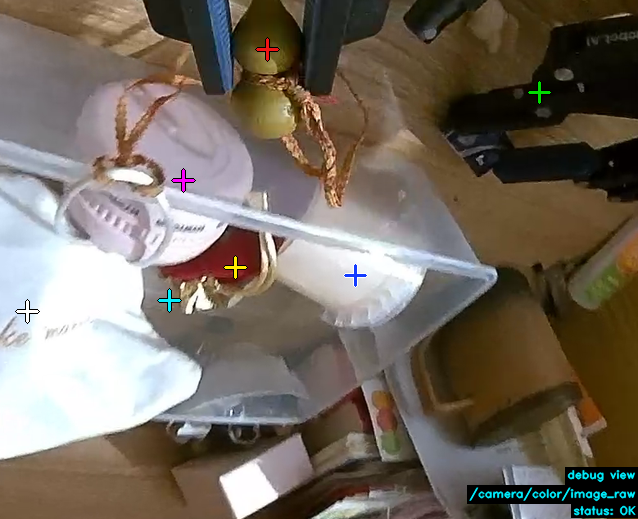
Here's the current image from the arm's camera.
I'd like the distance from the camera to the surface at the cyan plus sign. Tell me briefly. 29.3 centimeters.
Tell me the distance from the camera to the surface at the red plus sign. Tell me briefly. About 10.4 centimeters from the camera.
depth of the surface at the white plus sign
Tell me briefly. Approximately 13.4 centimeters.
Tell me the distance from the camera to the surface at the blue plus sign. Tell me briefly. It's about 20.8 centimeters away.
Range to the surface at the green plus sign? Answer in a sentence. The camera is 17.7 centimeters from the surface at the green plus sign.
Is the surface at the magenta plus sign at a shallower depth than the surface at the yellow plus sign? Yes.
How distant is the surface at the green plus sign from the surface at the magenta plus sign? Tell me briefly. Around 13.7 centimeters.
